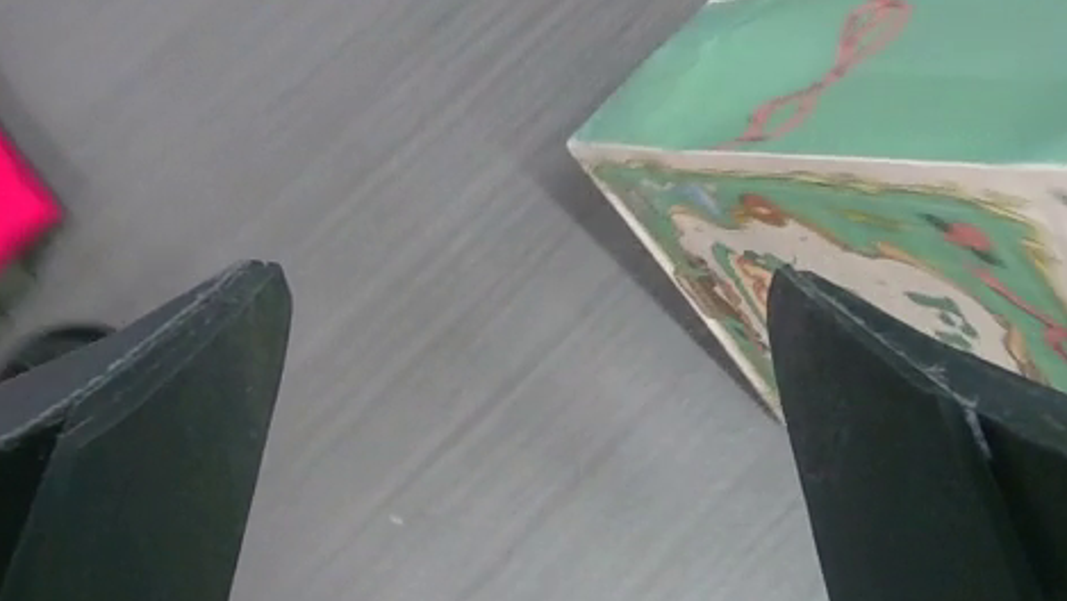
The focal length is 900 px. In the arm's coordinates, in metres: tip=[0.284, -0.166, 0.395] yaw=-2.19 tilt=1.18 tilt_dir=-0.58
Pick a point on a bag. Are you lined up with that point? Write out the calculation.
Bag: pixel (940, 140)
Spot straight below the gripper: (588, 403)
Gap right in the image ≈ 0.107 m
Gap up in the image ≈ 0.054 m
Image right, in the arm's axes = (cos(yaw), sin(yaw)) = (cos(-2.19), sin(-2.19)) = (-0.580, -0.814)
Image up, in the arm's axes = (-sin(yaw), cos(yaw)) = (0.814, -0.580)
Move = gap right * image right + gap up * image up = 0.107 * (-0.580, -0.814) + 0.054 * (0.814, -0.580) = (-0.018, -0.118) m
Goal = tip + move = (0.284, -0.166) + (-0.018, -0.118) = (0.266, -0.284) m
Length of the move = sqrt((-0.018)^2 + (-0.118)^2) = 0.119 m
Lined up (within 0.02 m)? 0.119 >= 0.02, so no
